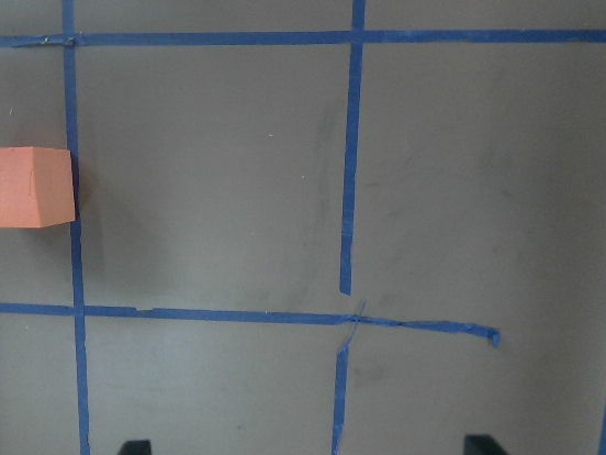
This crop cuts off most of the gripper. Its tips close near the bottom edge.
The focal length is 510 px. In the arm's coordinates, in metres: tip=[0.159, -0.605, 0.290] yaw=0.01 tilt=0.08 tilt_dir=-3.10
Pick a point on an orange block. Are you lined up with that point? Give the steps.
Orange block: at (21, 184)
Spot straight below the gripper: (309, 295)
Gap right in the picture ≈ -0.220 m
Gap up in the picture ≈ 0.100 m
Picture right, in the arm's axes = (cos(yaw), sin(yaw)) = (cos(0.01), sin(0.01)) = (1.000, 0.010)
Picture up, in the arm's axes = (-sin(yaw), cos(yaw)) = (-0.010, 1.000)
Move = gap right · picture right + gap up · picture up = -0.220 · (1.000, 0.010) + 0.100 · (-0.010, 1.000) = (-0.221, 0.098) m
New position = tip + move = (0.159, -0.605) + (-0.221, 0.098) = (-0.062, -0.507) m
Length of the move = √((-0.221)² + 0.098²) = 0.242 m
Lined up (within 0.02 m)? 0.242 ≥ 0.02, so no
